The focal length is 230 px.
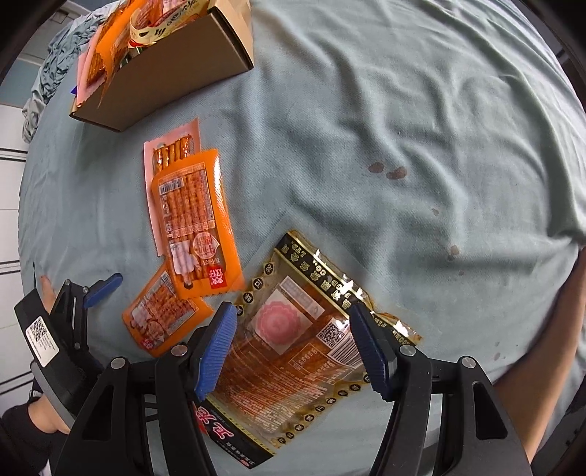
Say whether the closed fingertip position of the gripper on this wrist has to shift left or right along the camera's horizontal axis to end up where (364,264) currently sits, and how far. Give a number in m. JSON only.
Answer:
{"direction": "right", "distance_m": 0.043}

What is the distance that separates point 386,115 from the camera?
0.12 m

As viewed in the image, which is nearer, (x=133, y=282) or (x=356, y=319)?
(x=356, y=319)

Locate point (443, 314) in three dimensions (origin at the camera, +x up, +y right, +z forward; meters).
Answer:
(-0.044, 0.102, 0.123)

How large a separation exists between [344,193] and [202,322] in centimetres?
13.9

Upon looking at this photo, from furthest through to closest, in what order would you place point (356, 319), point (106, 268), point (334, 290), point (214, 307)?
point (106, 268) > point (214, 307) > point (334, 290) > point (356, 319)

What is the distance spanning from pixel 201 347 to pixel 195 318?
9.2cm

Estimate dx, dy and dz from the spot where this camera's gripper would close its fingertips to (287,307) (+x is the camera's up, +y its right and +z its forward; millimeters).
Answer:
(-1, -4, 12)

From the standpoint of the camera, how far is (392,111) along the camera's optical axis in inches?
4.65

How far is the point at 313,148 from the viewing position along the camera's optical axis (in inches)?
5.25

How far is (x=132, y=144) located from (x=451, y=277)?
293 mm

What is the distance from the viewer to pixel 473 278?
0.12 meters

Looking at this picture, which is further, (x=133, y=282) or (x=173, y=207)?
(x=133, y=282)

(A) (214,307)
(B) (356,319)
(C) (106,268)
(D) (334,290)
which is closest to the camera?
(B) (356,319)

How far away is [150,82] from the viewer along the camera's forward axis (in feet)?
0.37

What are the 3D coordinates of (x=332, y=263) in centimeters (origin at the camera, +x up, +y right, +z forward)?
(-0.9, 2.5, 13.8)

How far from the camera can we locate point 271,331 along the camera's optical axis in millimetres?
143

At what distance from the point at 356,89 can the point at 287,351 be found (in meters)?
0.18

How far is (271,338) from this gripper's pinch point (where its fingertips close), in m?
0.03

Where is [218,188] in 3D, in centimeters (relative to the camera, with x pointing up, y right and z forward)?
(4.1, -5.1, 14.7)

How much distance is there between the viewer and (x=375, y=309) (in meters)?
0.13

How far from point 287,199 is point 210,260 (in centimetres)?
6.8

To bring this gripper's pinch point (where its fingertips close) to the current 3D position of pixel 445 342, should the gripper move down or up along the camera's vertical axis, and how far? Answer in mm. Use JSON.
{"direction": "down", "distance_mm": 30}

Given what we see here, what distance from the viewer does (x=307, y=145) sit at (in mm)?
134

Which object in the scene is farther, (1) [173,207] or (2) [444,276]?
(1) [173,207]

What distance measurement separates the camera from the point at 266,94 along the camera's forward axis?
0.14m

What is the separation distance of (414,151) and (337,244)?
79mm
